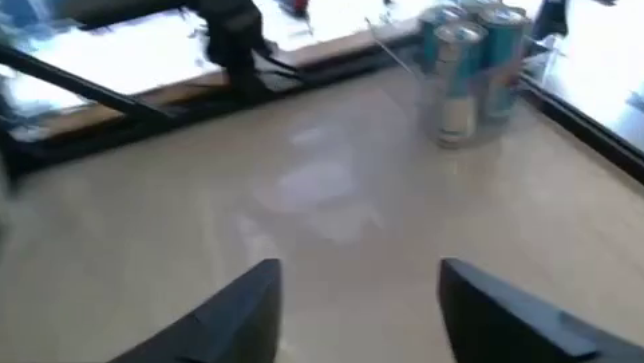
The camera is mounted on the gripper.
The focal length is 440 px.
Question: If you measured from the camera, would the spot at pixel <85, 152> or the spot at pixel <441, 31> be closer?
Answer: spot at pixel <441, 31>

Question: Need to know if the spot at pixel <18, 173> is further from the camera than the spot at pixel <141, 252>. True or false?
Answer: true

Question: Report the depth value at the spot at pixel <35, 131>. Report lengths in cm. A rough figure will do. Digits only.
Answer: 69

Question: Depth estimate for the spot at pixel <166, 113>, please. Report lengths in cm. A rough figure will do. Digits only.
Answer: 67

